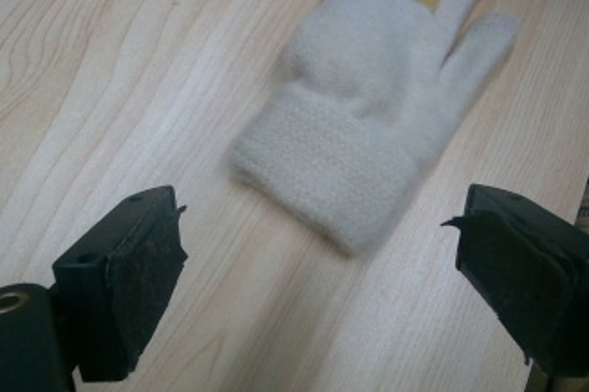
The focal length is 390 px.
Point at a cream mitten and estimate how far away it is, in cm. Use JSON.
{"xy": [338, 149], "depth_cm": 16.9}
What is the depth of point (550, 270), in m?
0.069
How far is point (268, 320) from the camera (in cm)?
16.1
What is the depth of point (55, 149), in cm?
17.4
